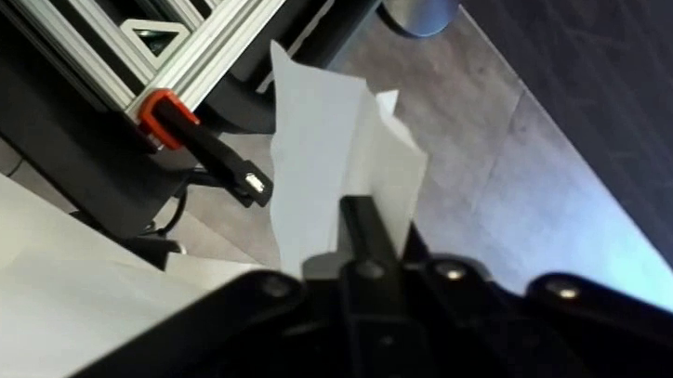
I need the depth offset of the spot at x=580, y=130 relative to the spot at x=212, y=26, please. Answer in inches. Roughly is fine. Just the number.
Answer: 76
Is the spot at x=591, y=30 further back in the scene than the spot at x=651, y=214? Answer yes or no.
Answer: No
Let me know the depth of the spot at x=51, y=209. Answer in inches. Roughly is fine. Just the number.
Answer: 13
checking depth order, the spot at x=514, y=357 or the spot at x=70, y=95 nearer the camera?
Answer: spot at x=514, y=357
Find the distance between the spot at x=591, y=30 and the spot at x=651, y=214. Answer in inches. Roughly is fine. Just the number.
Answer: 31
